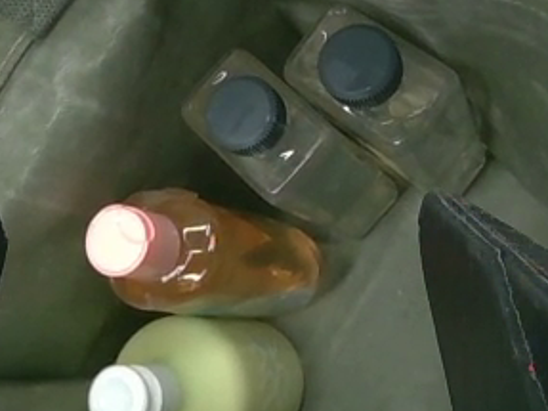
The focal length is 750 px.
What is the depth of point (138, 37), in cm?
29.3
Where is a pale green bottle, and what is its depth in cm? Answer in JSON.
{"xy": [222, 390], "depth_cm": 37.0}
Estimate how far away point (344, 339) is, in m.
0.47
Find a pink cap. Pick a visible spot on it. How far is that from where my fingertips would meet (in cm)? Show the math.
Where the fingertips would meet: pixel (209, 210), depth ≈ 14.9 cm
Pink cap: pixel (132, 241), depth ≈ 31.1 cm
Ahead = object depth − fingertip depth = 31.1 − 14.9 = 16.2 cm
Right of the fingertips ≈ -4.0 cm
Down from the fingertips ≈ 3.3 cm
Total distance = √(ahead² + right² + down²) = √(16.2² + (-4.0)² + 3.3²) = 17.0 cm
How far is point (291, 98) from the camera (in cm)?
34.7
